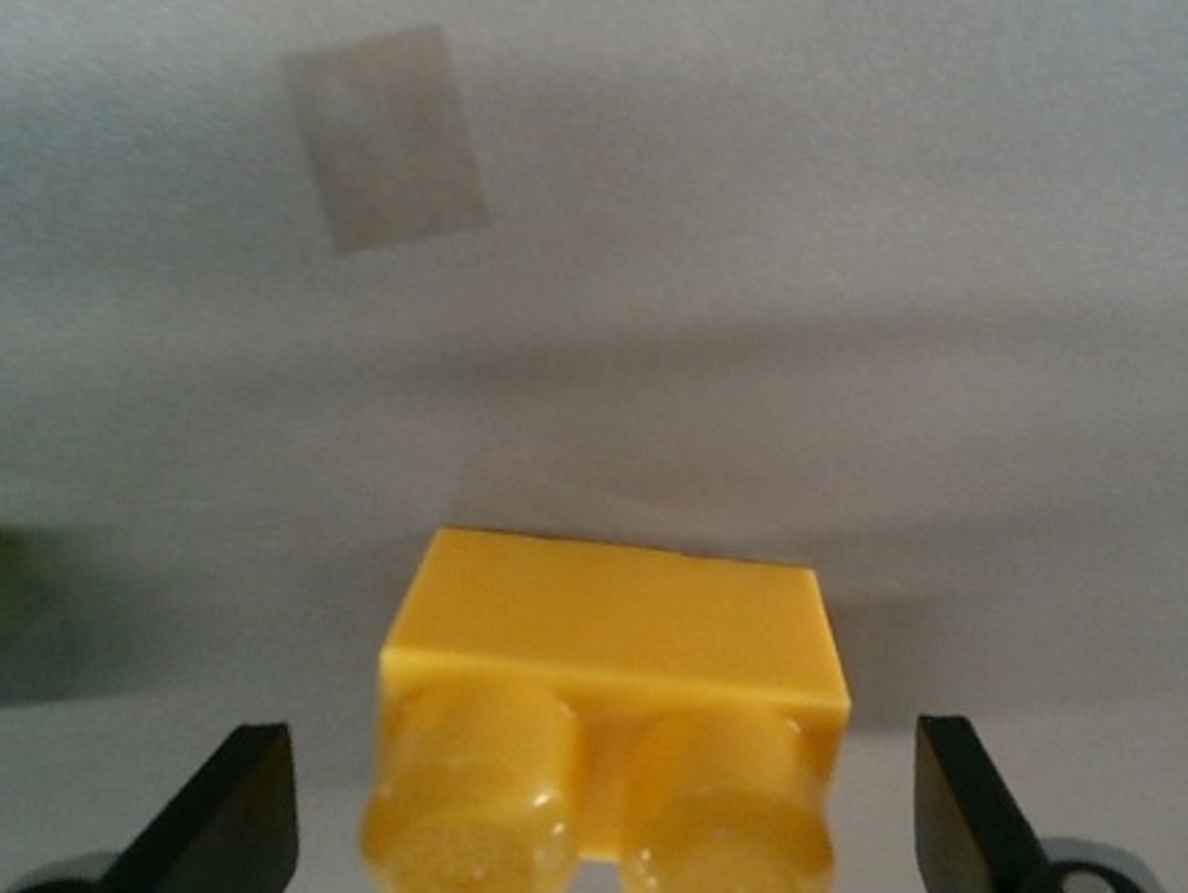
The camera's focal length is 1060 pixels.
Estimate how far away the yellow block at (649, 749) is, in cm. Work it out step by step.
Real size ≈ 6.2 cm
Endpoints: (382, 723), (830, 768)
Size in the image = sqrt((830 - 382)^2 + (768 - 723)^2) = 450 px
Distance from the camera = focal length * real size / size in the image = 1060 * 6.2 / 450 = 14.6 cm
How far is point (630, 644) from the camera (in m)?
0.151
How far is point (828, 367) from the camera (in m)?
0.167
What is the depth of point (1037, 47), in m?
0.154
